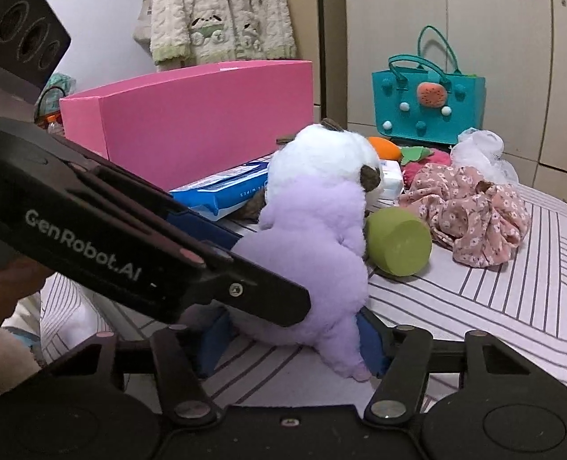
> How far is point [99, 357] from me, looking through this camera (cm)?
Maybe 7.3 cm.
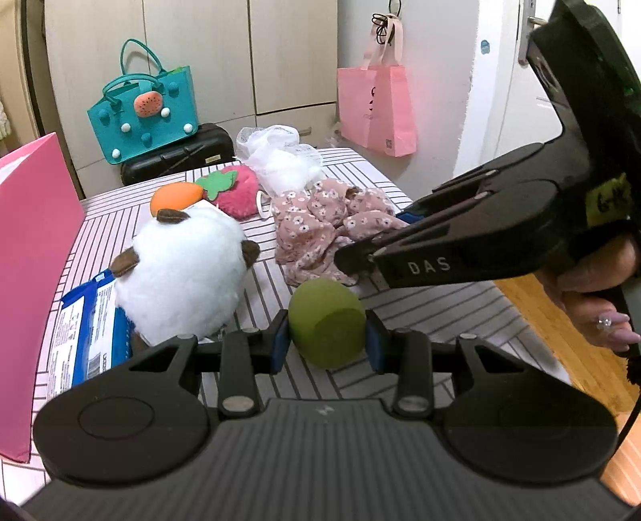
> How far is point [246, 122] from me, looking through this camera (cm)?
Maybe 101.4 cm.
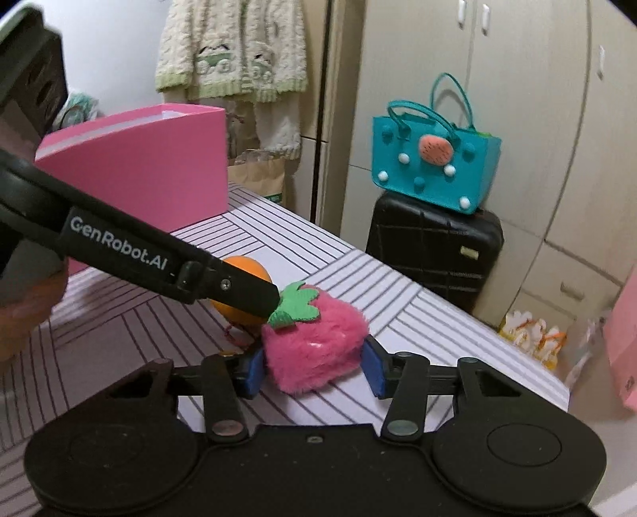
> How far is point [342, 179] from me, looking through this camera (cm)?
Maybe 112.4 cm.
